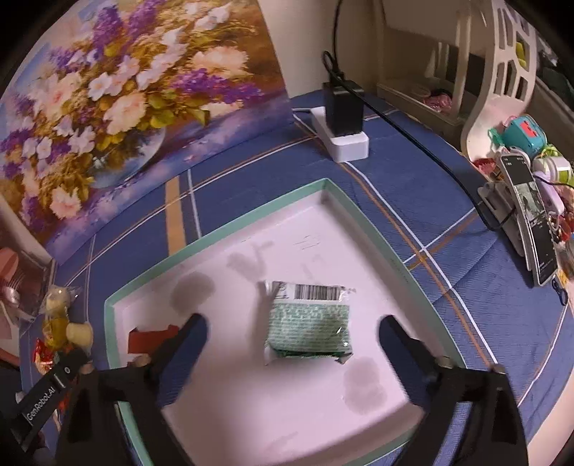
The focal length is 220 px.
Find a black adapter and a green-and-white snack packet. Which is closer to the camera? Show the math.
Black adapter: at (342, 122), depth ≈ 22.3 cm
Green-and-white snack packet: at (308, 323), depth ≈ 14.7 cm
Depths: 14.7 < 22.3
Closer: green-and-white snack packet
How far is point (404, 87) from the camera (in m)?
0.375
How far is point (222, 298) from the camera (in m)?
0.197
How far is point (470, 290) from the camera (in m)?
0.158
